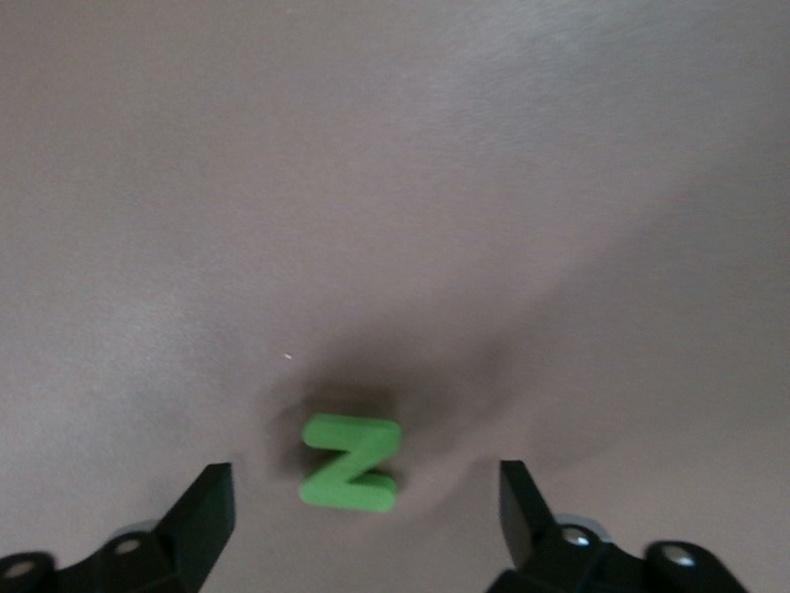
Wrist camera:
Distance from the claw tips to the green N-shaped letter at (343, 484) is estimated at 0.3 in.
